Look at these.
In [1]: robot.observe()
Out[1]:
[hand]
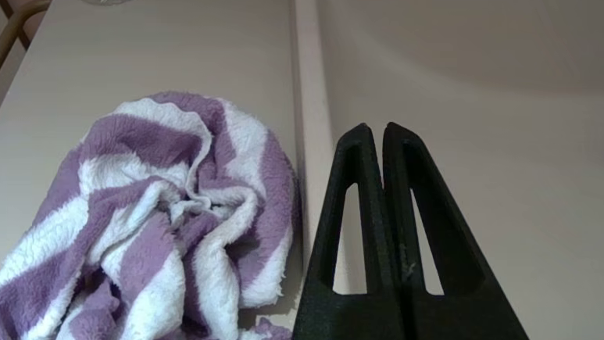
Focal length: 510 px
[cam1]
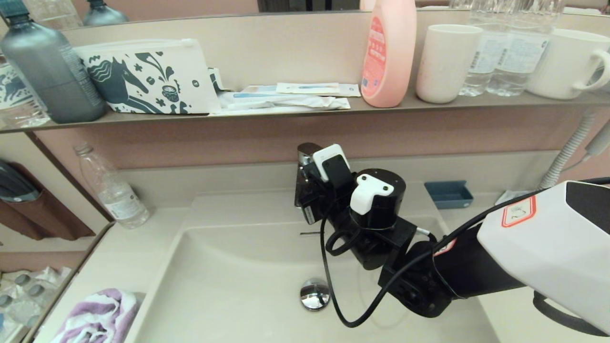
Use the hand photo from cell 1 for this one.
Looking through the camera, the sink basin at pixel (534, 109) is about 44.8 centimeters away.
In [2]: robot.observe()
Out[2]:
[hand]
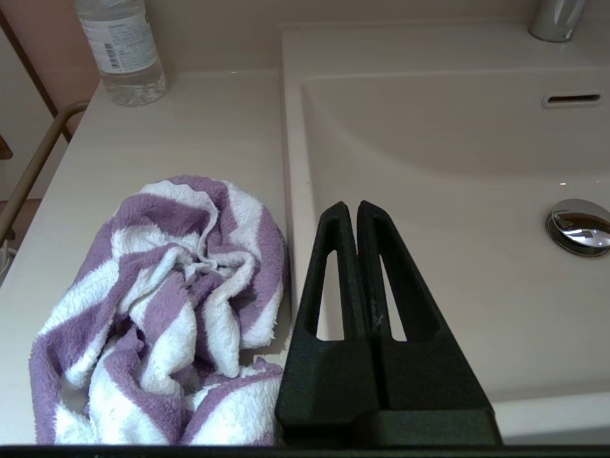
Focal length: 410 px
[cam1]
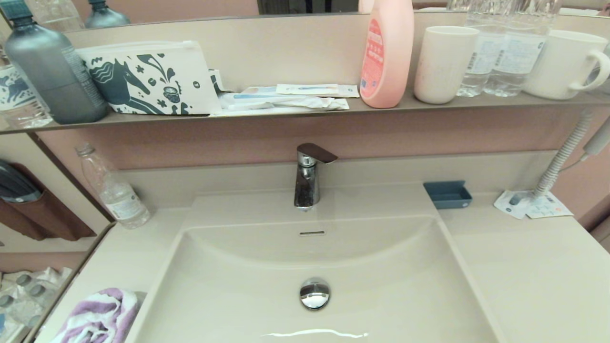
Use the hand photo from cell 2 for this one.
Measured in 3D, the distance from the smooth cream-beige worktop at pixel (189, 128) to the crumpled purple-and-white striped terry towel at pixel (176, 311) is 30.8 centimeters.
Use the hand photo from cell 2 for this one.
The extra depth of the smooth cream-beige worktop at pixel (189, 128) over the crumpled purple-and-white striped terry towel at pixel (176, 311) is 25.5 centimeters.
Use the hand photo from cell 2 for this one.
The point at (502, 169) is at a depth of 46.9 centimeters.
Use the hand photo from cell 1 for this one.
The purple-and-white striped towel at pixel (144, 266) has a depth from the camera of 22.3 centimeters.
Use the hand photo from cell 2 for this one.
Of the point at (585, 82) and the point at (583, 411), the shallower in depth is the point at (583, 411).
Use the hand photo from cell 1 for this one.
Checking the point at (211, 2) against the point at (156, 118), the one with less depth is the point at (156, 118).
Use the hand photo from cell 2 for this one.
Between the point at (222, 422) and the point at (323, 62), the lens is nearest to the point at (222, 422).
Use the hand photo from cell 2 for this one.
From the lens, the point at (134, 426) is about 17.9 centimeters away.
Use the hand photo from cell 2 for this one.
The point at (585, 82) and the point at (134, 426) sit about 51.4 centimeters from each other.
